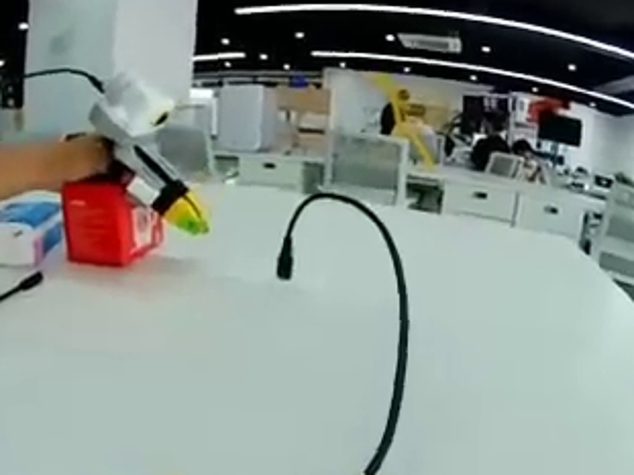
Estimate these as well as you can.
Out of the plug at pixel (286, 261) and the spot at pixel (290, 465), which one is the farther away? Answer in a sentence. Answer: Between the plug at pixel (286, 261) and the spot at pixel (290, 465), the object deeper in the scene is the plug at pixel (286, 261).
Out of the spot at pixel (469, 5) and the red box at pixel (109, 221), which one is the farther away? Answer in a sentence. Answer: Between the spot at pixel (469, 5) and the red box at pixel (109, 221), the object deeper in the scene is the spot at pixel (469, 5).
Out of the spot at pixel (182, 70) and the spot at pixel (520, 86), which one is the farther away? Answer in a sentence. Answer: Between the spot at pixel (182, 70) and the spot at pixel (520, 86), the object deeper in the scene is the spot at pixel (520, 86).
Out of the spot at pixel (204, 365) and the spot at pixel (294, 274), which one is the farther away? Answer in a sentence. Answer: Between the spot at pixel (204, 365) and the spot at pixel (294, 274), the object deeper in the scene is the spot at pixel (294, 274).
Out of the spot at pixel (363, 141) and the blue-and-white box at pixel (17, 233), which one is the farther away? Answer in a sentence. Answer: Between the spot at pixel (363, 141) and the blue-and-white box at pixel (17, 233), the object deeper in the scene is the spot at pixel (363, 141).
